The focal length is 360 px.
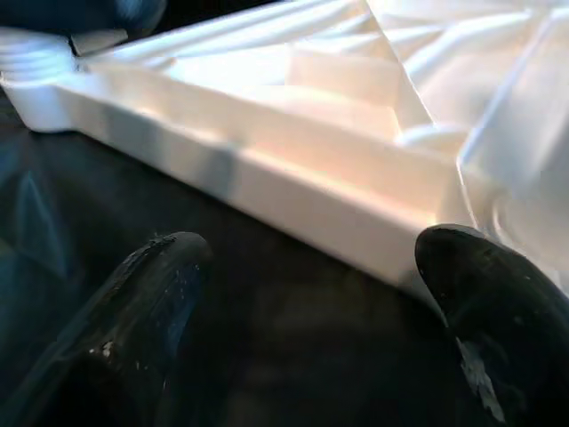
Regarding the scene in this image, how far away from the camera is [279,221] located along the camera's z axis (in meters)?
0.157

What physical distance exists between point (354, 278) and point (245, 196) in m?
0.060

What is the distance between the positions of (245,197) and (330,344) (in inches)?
2.91

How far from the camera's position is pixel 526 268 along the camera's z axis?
0.071 metres

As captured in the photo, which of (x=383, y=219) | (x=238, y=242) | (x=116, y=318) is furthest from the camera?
(x=238, y=242)

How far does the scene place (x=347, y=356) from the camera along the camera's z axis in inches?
4.69

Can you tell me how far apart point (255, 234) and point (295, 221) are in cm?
2.6

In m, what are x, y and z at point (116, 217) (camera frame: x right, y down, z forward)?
(-0.086, 0.005, 0.182)

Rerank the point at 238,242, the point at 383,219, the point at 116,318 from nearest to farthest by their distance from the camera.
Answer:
the point at 116,318 < the point at 383,219 < the point at 238,242

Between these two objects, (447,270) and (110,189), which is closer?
(447,270)

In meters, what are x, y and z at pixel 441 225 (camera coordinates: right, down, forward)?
(0.042, 0.005, 0.097)

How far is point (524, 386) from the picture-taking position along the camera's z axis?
2.45 inches

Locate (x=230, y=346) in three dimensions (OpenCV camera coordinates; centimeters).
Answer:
(-1.9, 4.8, 12.4)

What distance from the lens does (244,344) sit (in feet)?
0.408

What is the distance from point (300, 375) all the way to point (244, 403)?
0.019m

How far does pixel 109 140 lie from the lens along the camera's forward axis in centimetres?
22.2

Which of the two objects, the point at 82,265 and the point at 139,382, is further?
the point at 82,265

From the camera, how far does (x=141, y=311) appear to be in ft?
0.214

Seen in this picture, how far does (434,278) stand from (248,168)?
0.296 ft

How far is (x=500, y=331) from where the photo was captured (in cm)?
6.7

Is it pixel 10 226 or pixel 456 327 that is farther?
pixel 10 226

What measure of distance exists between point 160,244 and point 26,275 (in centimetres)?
11.3

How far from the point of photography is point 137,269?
73 millimetres
